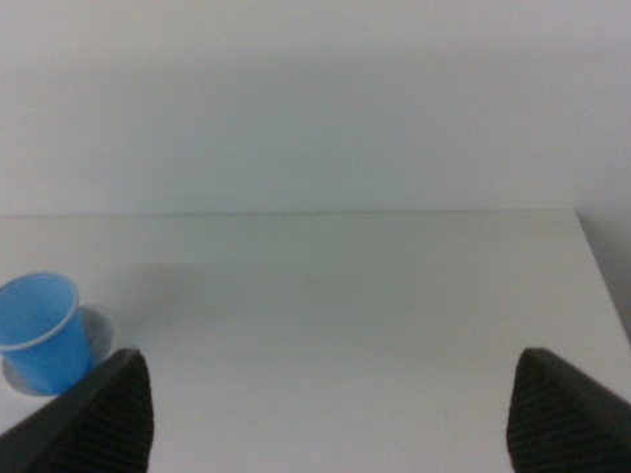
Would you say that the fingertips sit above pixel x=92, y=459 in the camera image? Yes.
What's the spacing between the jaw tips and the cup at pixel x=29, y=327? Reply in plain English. Right now, the cup at pixel x=29, y=327 is 39.1 centimetres from the gripper tips.
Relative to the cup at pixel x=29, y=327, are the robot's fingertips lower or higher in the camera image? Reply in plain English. The robot's fingertips are lower in the camera image.
